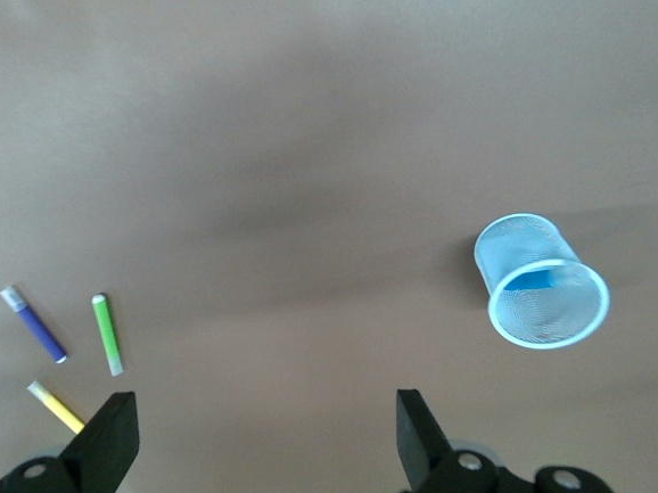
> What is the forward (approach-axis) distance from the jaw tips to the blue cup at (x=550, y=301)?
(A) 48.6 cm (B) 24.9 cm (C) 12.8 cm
B
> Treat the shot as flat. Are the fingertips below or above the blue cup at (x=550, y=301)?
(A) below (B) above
A
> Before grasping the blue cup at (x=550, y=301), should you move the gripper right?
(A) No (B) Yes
B
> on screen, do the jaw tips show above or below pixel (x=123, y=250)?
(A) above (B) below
B
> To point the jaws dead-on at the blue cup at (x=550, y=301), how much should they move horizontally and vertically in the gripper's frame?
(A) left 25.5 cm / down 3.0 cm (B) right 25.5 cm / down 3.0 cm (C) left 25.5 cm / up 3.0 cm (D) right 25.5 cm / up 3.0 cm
B
